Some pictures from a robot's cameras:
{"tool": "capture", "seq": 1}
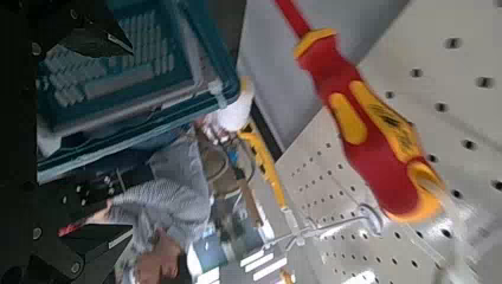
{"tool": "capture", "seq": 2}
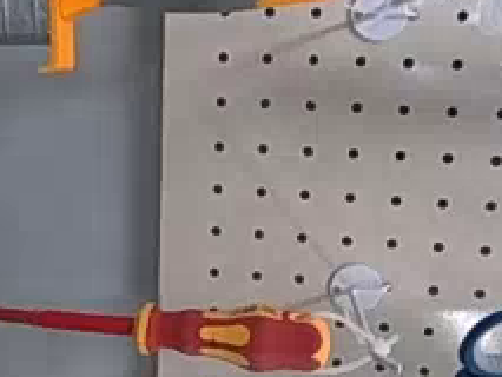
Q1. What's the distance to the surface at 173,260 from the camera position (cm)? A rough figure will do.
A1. roughly 36 centimetres

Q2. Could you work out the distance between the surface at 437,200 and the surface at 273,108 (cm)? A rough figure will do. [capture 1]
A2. roughly 41 centimetres

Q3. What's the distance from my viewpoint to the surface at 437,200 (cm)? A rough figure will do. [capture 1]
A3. roughly 10 centimetres

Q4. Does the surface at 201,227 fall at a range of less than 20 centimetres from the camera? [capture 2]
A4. no

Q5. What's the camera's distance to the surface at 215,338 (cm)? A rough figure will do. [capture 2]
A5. roughly 26 centimetres

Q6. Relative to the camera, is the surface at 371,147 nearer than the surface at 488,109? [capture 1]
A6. yes

